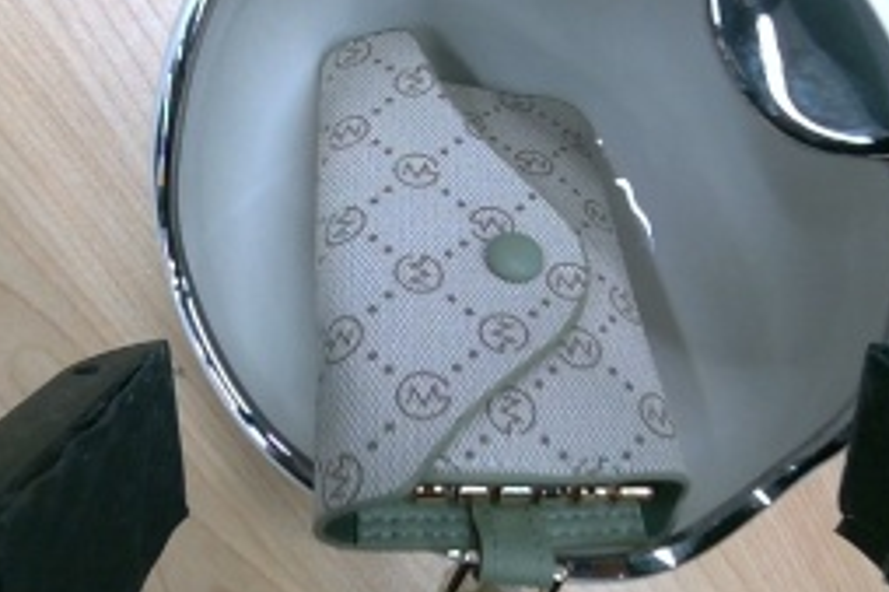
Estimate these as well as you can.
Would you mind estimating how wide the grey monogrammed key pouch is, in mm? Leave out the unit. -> 58
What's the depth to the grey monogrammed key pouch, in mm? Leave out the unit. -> 122
